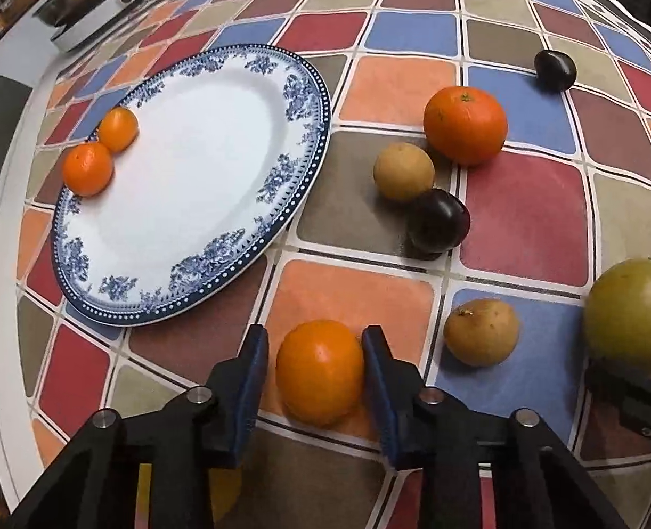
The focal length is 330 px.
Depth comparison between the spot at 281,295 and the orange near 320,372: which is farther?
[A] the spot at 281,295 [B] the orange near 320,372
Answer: A
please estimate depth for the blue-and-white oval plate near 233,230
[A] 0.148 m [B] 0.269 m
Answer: A
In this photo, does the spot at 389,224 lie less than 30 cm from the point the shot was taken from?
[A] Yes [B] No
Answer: A
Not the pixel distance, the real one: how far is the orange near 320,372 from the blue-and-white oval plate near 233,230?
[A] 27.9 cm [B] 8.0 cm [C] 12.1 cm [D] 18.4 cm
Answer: B
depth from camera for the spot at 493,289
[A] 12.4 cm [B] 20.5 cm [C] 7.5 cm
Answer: A
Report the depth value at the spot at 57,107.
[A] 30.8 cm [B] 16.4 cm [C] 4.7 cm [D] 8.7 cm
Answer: A
